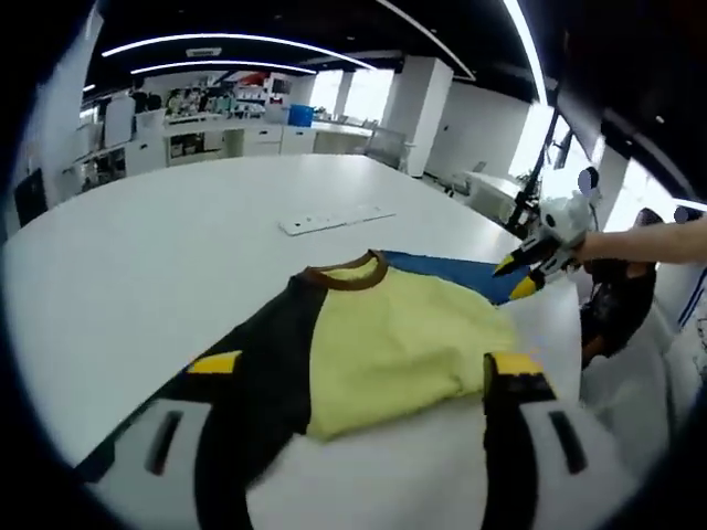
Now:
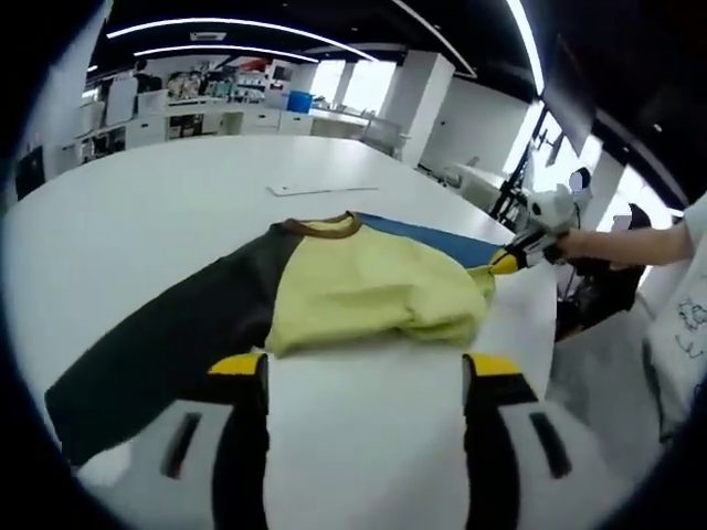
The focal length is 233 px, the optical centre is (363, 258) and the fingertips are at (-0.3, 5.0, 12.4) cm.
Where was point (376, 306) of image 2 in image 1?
[417, 374]
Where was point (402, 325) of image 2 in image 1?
[449, 395]
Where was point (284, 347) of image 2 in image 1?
[327, 435]
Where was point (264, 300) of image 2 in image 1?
[297, 382]
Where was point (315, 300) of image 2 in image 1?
[352, 375]
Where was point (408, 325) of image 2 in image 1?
[455, 395]
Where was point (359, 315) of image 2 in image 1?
[401, 388]
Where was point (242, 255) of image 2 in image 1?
[262, 321]
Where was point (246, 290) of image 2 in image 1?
[275, 370]
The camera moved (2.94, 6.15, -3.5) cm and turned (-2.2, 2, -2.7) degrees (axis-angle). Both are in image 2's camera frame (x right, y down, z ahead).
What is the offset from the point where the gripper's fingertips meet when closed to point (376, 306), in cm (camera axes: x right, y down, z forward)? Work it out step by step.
In image 1: (417, 374)
Lens distortion: too large to triangulate
Depth by eye: about 25.3 cm
Right of the camera = (x - centre x) * depth / focal length = (376 - 363) * 25.3 / 233 = 1.4 cm
Down from the camera = (y - centre y) * depth / focal length = (306 - 258) * 25.3 / 233 = 5.2 cm
Offset = (right, down, depth) - fingertips = (1.4, 5.2, 25.3) - (-0.3, 5.0, 12.4) = (1.7, 0.2, 12.9) cm
Is that point where the fingertips would close? no
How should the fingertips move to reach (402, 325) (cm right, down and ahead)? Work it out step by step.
In image 1: (449, 395)
Lens distortion: too large to triangulate
Depth by eye: about 23.2 cm
Right of the camera: about 4.1 cm
Down from the camera: about 6.8 cm
Offset = (right, down, depth) - fingertips = (4.1, 6.8, 23.2) - (-0.3, 5.0, 12.4) = (4.4, 1.8, 10.8) cm
Is that point where the fingertips would close? no
